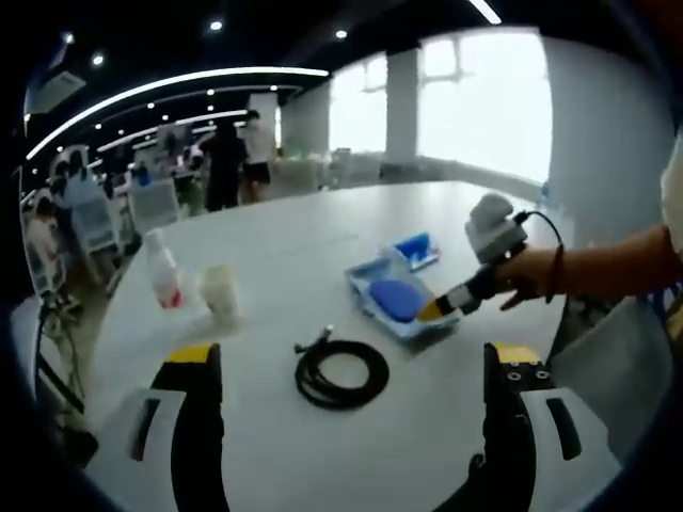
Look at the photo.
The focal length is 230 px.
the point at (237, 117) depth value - 4.812 m
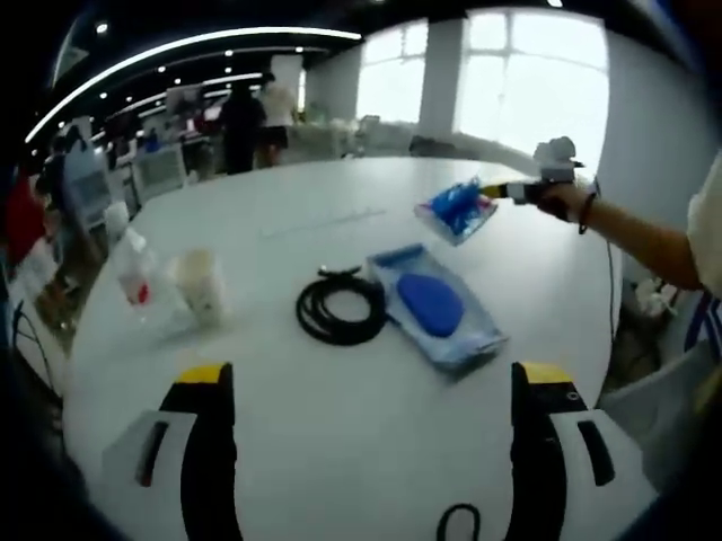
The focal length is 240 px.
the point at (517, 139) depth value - 1.793 m
